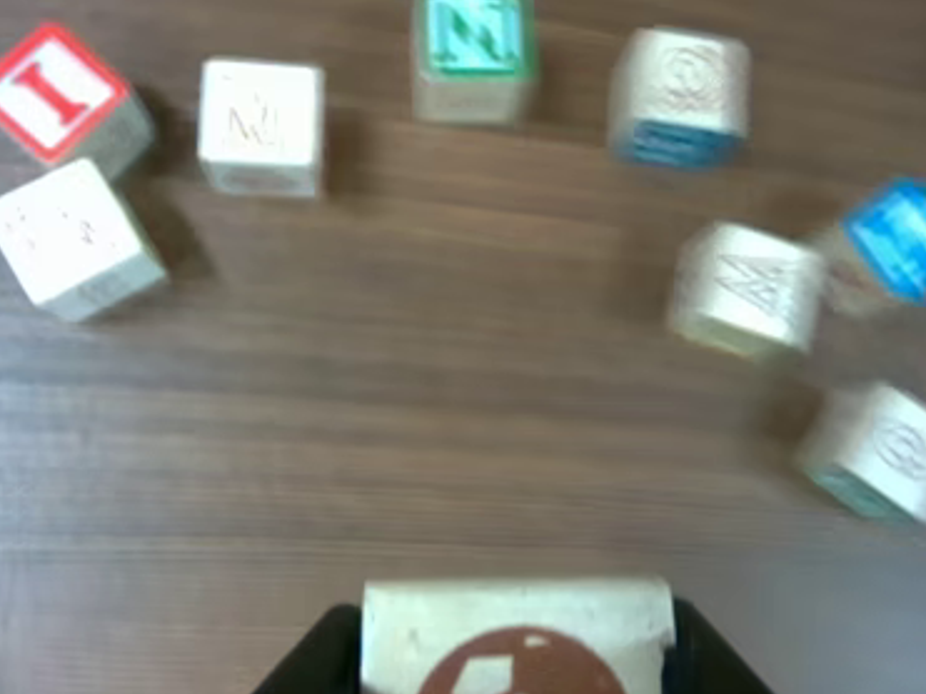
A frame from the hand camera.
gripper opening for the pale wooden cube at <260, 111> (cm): 3.3
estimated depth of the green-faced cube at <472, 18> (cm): 24.0
